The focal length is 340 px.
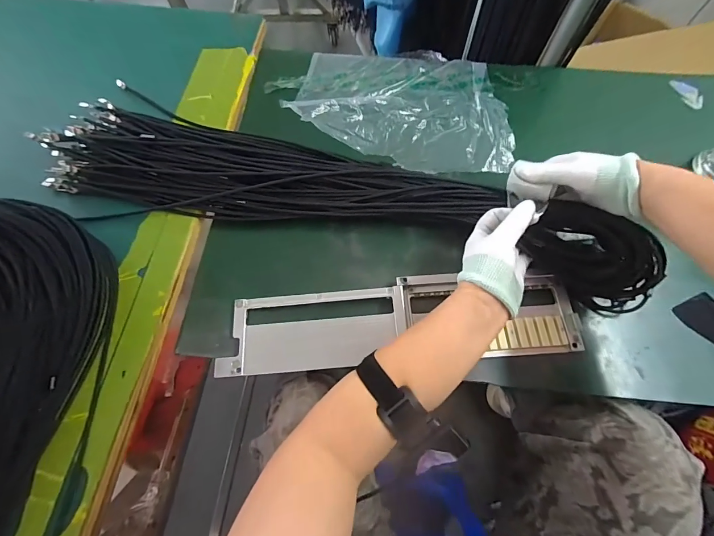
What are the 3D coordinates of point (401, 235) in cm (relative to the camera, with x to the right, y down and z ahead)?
(5.8, -4.3, 43.6)

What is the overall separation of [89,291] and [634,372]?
0.617 m

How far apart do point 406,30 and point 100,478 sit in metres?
0.985

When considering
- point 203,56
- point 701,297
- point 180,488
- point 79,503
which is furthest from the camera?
point 180,488

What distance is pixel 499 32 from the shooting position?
572 millimetres

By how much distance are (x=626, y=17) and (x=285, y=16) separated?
1.385 metres

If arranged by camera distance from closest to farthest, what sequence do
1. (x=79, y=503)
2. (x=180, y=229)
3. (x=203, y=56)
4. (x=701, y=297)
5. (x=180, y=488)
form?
(x=701, y=297) < (x=79, y=503) < (x=180, y=229) < (x=203, y=56) < (x=180, y=488)

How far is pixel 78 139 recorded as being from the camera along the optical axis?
462 millimetres

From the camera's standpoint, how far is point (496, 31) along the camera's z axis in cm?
57.7

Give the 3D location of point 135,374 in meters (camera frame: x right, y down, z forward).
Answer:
(-0.243, 0.116, 0.373)

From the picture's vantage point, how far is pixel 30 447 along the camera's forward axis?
359 millimetres

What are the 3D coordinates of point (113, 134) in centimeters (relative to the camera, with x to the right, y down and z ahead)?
(-33.0, -18.1, 45.5)

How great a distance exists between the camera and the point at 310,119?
0.467 m

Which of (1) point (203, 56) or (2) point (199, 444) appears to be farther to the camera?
(2) point (199, 444)

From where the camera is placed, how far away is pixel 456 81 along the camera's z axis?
529mm

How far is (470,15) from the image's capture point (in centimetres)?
63.3

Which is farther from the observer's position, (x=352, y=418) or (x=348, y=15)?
(x=348, y=15)

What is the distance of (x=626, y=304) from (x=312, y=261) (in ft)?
1.262

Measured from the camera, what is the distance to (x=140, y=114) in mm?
484

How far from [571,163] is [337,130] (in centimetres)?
29.9

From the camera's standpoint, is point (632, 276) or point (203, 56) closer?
point (632, 276)

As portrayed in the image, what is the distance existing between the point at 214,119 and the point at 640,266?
1.885ft

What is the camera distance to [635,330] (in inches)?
15.38
